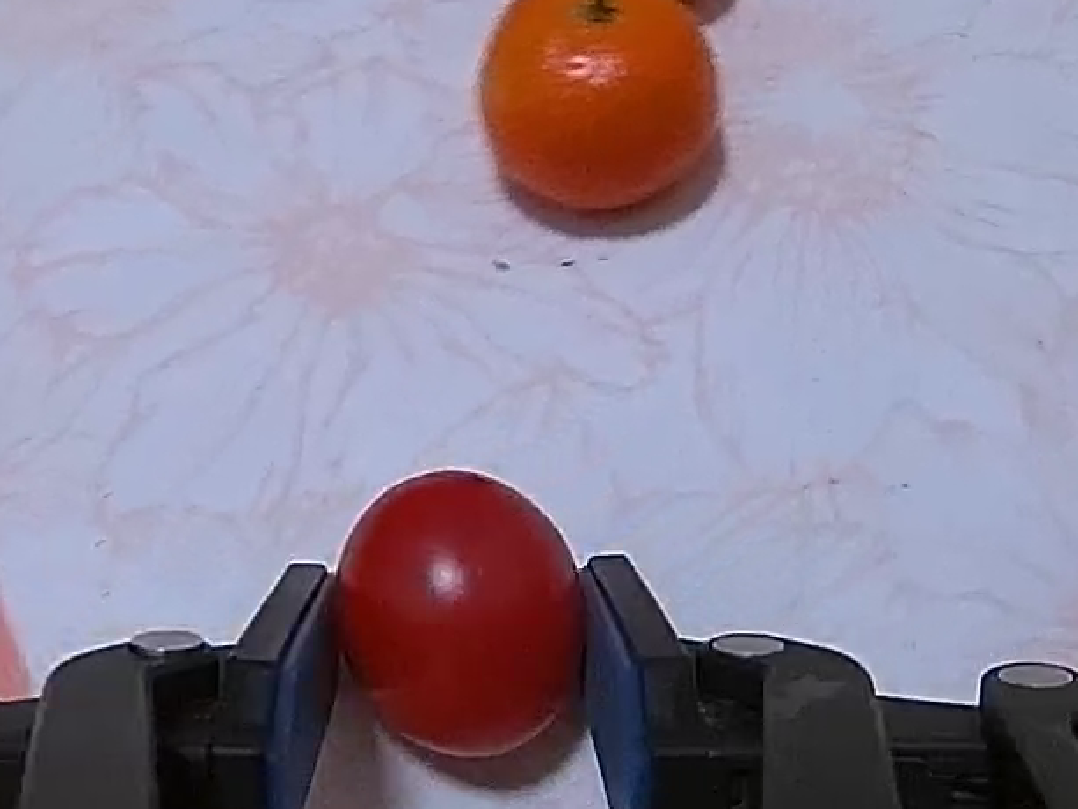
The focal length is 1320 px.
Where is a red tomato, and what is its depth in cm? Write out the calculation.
Pixel: (458, 588)
Opposite edges: (458, 472), (458, 755)
Apparent size = 755 - 472 = 283 px
Actual size ≈ 3.2 cm
Depth = focal length · actual size / apparent size = 1320 · 3.2 / 283 = 14.9 cm
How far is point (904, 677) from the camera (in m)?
0.161
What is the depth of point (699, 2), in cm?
24.3
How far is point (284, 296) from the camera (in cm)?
20.7
